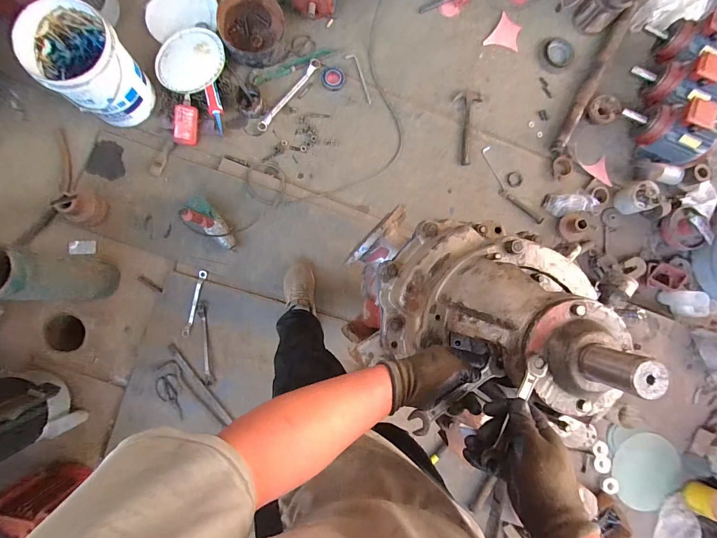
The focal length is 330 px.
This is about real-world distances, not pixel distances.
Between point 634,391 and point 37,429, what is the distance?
1542 mm

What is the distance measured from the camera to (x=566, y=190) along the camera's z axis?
141.2cm

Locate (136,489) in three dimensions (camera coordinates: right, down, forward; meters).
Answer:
(-0.156, 0.155, 0.231)

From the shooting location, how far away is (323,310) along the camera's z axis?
1.326 meters

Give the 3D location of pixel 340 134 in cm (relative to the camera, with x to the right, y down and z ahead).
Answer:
(-7.3, -56.6, 138.3)

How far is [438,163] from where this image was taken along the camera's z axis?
1386 millimetres

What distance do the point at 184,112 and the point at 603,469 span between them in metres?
2.147

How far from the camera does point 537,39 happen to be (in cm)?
146.5

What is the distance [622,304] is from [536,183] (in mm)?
596

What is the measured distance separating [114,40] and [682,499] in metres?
2.653

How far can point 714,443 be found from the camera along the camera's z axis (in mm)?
1266

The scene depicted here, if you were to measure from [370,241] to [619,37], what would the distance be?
1.618m

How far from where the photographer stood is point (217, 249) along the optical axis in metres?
1.308

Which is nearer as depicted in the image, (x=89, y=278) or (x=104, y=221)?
(x=89, y=278)

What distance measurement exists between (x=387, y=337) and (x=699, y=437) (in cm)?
151.1

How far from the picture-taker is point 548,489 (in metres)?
0.347

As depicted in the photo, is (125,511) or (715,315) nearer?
(125,511)

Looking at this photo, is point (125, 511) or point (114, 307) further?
point (114, 307)

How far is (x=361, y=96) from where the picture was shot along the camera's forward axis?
1.404 m

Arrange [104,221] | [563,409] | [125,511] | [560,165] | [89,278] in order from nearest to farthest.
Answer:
1. [125,511]
2. [563,409]
3. [89,278]
4. [104,221]
5. [560,165]

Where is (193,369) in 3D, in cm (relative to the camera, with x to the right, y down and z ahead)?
(-62.2, 38.3, 124.6)

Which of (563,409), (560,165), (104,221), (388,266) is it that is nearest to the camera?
(563,409)

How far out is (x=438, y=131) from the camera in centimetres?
138.0
